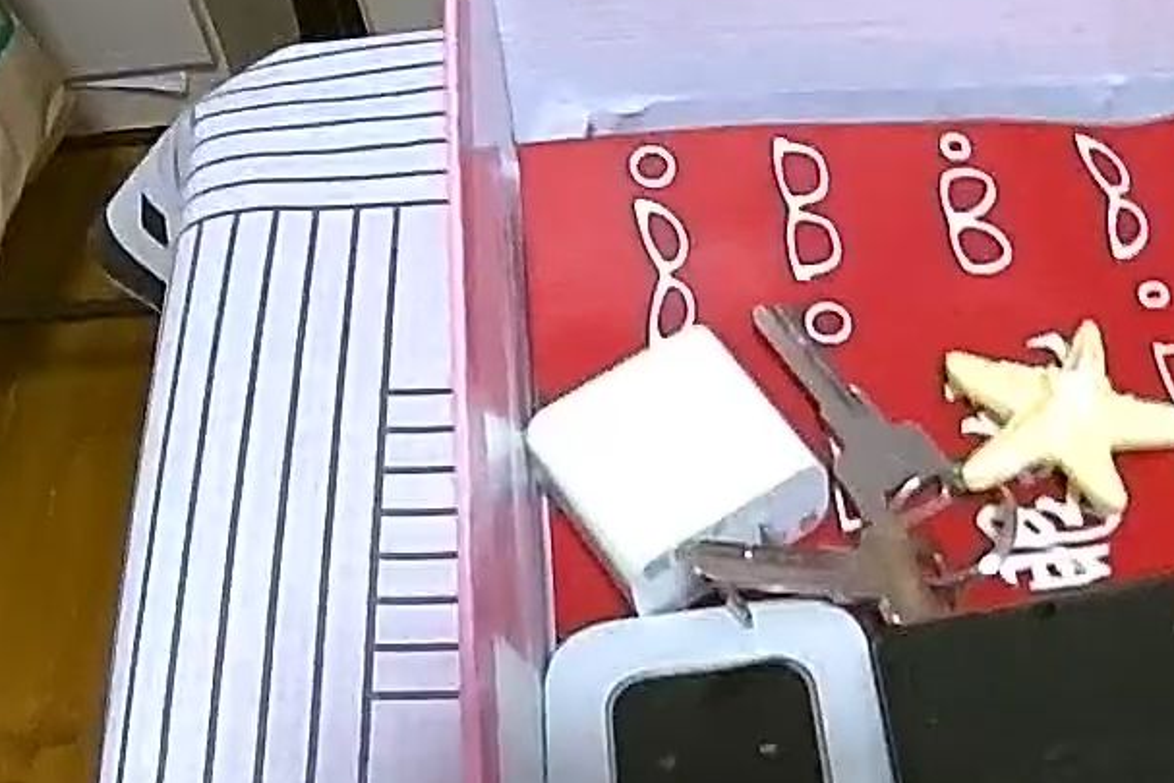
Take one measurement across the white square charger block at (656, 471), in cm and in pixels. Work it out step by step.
Actual size ≈ 4.3 cm
Edges: (577, 522), (771, 398)
Size in the image = √((771 - 577)² + (522 - 398)²) = 230 px
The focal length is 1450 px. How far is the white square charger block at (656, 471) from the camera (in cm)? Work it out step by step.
Depth = focal length · actual size / size in the image = 1450 · 4.3 / 230 = 27.1 cm
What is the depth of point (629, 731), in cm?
24.6
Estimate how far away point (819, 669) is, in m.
0.25
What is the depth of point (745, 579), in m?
0.25
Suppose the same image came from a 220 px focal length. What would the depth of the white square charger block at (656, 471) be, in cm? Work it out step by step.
Depth = focal length · actual size / size in the image = 220 · 4.3 / 230 = 4.1 cm
